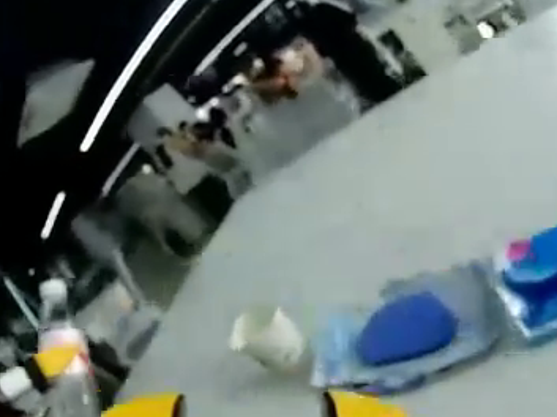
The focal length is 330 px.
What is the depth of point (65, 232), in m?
4.565
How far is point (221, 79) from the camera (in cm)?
347.5
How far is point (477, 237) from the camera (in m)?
0.309
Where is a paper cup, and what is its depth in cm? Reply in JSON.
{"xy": [272, 338], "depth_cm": 35.5}
